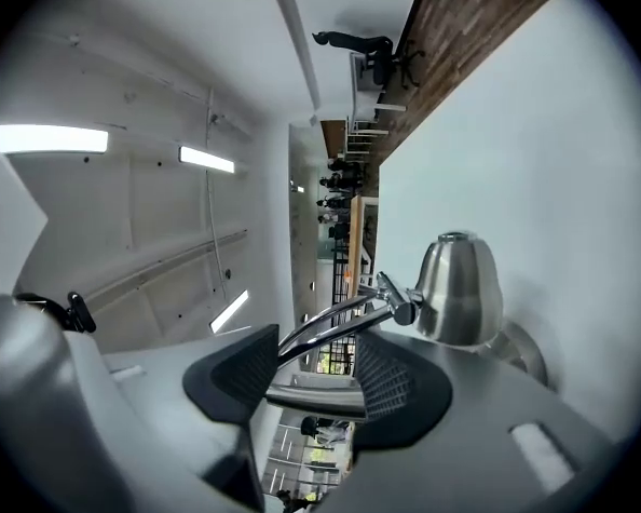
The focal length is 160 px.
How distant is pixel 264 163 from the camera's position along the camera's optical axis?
3425 mm

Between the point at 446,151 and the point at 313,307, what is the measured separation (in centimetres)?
591.9

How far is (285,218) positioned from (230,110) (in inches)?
105.46

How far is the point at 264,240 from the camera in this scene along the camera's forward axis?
13.199 feet

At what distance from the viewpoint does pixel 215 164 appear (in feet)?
6.492

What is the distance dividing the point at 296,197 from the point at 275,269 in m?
2.562

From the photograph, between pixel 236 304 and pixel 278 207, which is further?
pixel 278 207

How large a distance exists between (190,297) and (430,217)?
11.712 feet

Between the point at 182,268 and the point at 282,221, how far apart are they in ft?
7.739

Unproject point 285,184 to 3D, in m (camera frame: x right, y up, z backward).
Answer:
(-0.819, 1.693, -3.542)

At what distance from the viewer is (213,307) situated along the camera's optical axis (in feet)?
10.291

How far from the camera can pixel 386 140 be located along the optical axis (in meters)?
2.564

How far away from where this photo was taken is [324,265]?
211.28 inches

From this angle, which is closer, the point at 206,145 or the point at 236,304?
the point at 206,145

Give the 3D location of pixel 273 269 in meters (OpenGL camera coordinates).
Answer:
(-1.256, -0.353, -4.248)

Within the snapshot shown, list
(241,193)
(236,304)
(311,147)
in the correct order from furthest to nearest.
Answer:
(311,147) > (241,193) > (236,304)

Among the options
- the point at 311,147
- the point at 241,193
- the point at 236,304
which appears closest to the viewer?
the point at 236,304

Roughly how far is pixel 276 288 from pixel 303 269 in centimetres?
138.5

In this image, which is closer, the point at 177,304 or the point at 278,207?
the point at 177,304

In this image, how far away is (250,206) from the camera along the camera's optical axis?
3789 millimetres

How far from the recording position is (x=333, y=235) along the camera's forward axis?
417.5 centimetres

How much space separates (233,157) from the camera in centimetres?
304.4

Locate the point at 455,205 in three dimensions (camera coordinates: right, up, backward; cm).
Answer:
(22.3, 8.1, -21.5)
